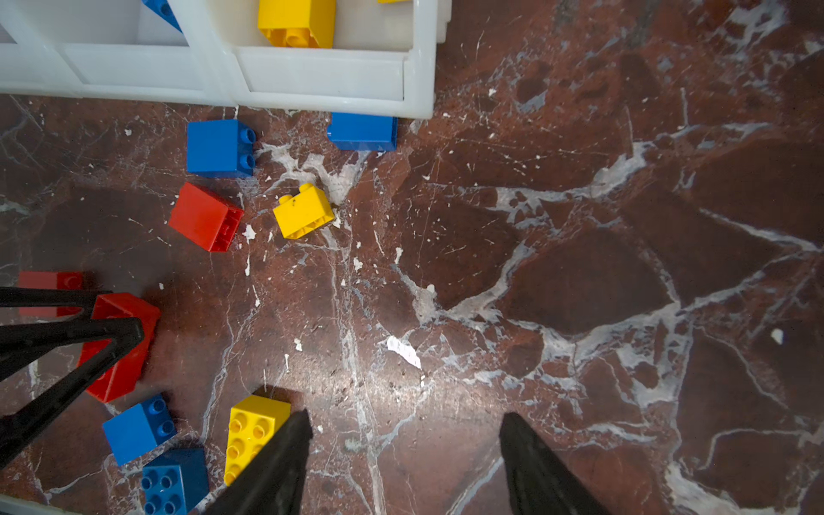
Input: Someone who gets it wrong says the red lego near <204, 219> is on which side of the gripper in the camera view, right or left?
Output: Right.
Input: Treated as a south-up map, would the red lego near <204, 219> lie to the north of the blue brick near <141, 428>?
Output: No.
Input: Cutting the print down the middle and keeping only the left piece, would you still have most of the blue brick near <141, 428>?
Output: Yes.
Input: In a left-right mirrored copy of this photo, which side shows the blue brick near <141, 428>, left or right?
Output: Right.
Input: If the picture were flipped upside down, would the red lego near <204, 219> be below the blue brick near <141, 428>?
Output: Yes.
